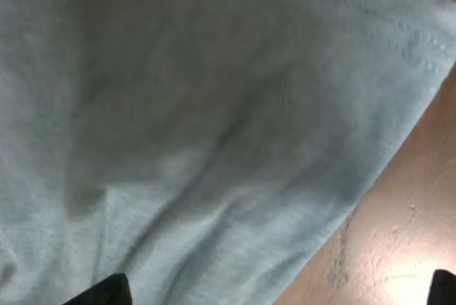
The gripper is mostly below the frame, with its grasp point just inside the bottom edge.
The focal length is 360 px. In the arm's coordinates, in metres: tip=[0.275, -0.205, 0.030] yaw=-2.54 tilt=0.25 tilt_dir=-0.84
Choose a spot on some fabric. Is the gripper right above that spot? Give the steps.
Fabric: at (173, 111)
Spot straight below the gripper: (280, 241)
Error right in the picture ≈ -0.038 m
Error up in the picture ≈ 0.048 m
Picture right, in the arm's axes = (cos(yaw), sin(yaw)) = (cos(-2.54), sin(-2.54)) = (-0.824, -0.566)
Picture up, in the arm's axes = (-sin(yaw), cos(yaw)) = (0.566, -0.824)
Move = error right × picture right + error up × picture up = -0.038 × (-0.824, -0.566) + 0.048 × (0.566, -0.824) = (0.058, -0.018) m
Target = tip + move = (0.275, -0.205) + (0.058, -0.018) = (0.333, -0.223) m
Length of the move = √(0.058² + (-0.018)²) = 0.061 m
Lined up (within 0.02 m)? 0.061 ≥ 0.02, so no
